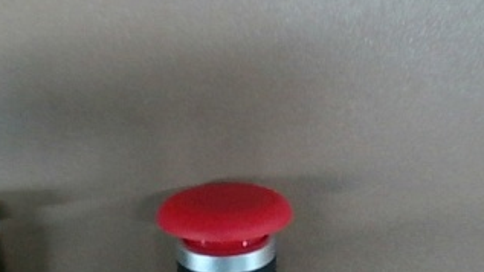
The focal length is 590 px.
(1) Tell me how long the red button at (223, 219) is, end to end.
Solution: 3.8 cm
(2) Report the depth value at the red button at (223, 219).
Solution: 16.5 cm
